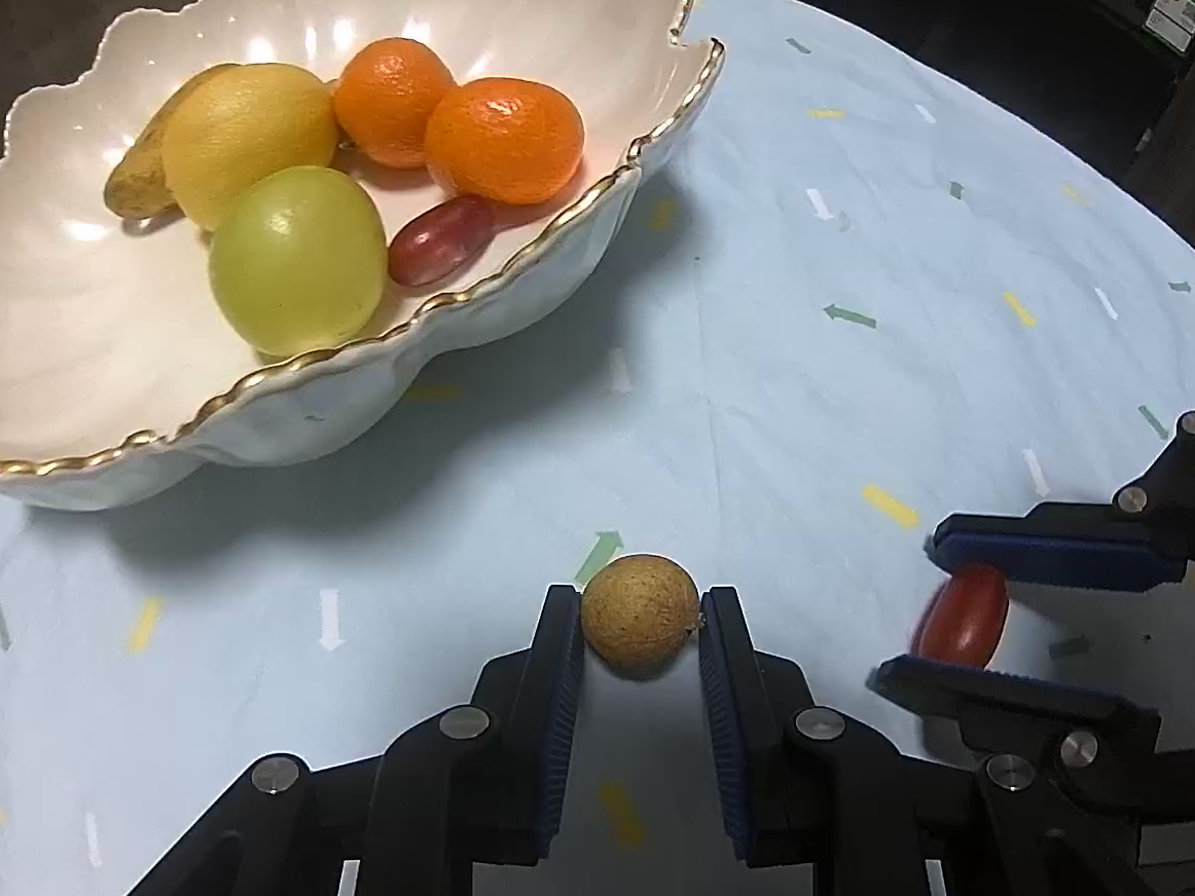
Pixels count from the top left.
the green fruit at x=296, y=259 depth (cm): 12.3
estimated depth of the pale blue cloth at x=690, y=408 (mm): 158
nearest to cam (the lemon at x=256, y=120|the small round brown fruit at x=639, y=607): small round brown fruit
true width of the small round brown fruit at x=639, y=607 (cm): 2.1
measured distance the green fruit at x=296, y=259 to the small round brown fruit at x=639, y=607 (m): 0.105
